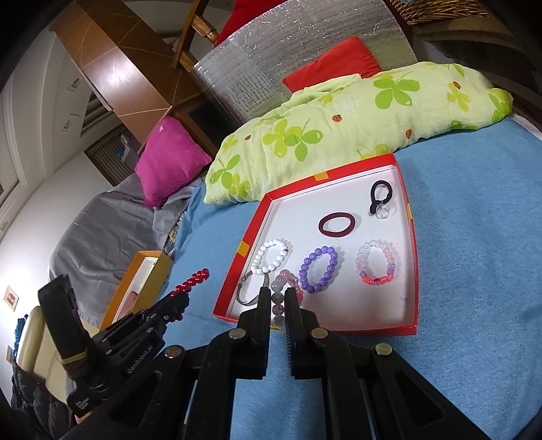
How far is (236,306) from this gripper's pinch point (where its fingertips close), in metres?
0.196

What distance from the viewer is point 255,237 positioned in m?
0.383

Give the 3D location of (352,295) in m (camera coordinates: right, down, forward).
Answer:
(0.083, 0.060, 0.205)

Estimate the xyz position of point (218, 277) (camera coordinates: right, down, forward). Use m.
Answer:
(-0.109, 0.076, 0.390)

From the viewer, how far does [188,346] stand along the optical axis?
1.014ft

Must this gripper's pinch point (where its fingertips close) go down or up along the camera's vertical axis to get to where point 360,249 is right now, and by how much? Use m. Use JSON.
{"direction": "up", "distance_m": 0.023}

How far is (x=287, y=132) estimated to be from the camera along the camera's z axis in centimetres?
41.8

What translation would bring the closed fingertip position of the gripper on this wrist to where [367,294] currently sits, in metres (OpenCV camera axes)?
(0.094, 0.022, 0.065)

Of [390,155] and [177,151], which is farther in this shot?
[177,151]

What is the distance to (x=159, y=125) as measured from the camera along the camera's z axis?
2.563 ft

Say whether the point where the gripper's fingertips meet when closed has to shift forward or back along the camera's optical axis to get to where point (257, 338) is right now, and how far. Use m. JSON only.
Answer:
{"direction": "back", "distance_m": 0.051}

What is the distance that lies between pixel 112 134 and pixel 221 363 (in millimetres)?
5425

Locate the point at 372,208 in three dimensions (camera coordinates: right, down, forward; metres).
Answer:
(0.131, -0.040, 0.256)

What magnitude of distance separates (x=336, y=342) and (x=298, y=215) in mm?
296

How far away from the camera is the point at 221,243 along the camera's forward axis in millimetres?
478

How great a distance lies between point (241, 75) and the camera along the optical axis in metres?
0.773

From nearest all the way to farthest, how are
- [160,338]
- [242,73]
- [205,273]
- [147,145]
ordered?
[160,338] → [205,273] → [242,73] → [147,145]

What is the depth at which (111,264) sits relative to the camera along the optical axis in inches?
24.92

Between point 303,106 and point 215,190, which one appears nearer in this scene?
point 303,106

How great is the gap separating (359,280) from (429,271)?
0.257ft

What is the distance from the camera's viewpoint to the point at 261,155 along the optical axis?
0.459m

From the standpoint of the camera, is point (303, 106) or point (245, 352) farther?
point (303, 106)

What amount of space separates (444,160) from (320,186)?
0.231 m

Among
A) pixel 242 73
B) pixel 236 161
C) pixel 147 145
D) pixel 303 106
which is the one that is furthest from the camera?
pixel 147 145

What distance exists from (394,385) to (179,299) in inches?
8.55

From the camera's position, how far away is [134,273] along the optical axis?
2.032 ft

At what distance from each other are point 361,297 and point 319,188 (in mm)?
230
